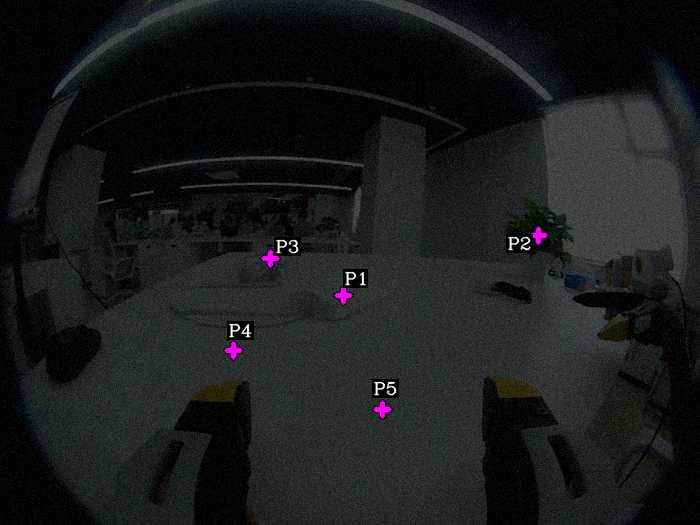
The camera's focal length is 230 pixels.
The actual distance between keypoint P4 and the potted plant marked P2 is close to 106.7 cm.
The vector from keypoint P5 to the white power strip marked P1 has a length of 19.9 cm.
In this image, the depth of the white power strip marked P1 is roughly 32.2 cm.
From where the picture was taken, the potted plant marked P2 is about 75.5 cm away.
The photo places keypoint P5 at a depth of 13.6 cm.
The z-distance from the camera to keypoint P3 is 53.0 cm.
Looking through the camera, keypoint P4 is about 18.8 cm away.
